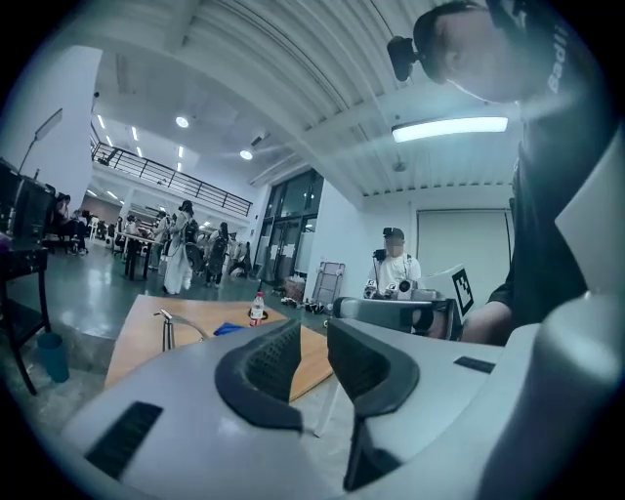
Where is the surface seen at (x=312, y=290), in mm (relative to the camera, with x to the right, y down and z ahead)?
(-9, 985, 3404)

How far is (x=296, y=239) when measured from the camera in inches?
176.51

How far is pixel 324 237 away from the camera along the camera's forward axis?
11.602 feet

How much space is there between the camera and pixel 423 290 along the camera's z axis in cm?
15.4

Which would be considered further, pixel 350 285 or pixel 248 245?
pixel 248 245

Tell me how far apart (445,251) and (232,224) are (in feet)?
23.552

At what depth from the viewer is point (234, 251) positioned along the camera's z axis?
5379mm

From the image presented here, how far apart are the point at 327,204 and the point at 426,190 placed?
225.9 cm

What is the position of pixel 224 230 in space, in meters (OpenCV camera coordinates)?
(-1.992, -0.407, 3.030)

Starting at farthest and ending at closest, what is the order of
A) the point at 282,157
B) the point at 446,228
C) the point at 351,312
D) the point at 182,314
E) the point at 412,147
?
the point at 282,157 → the point at 446,228 → the point at 412,147 → the point at 182,314 → the point at 351,312

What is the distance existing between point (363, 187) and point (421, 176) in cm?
108.8

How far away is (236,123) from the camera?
3.287m

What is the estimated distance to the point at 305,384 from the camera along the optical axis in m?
0.408

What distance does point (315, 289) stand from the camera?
130.36 inches

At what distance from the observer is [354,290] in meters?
2.826

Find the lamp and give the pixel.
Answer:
[168,325]

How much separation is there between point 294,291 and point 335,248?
4.683ft

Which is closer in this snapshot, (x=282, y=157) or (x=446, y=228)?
(x=446, y=228)
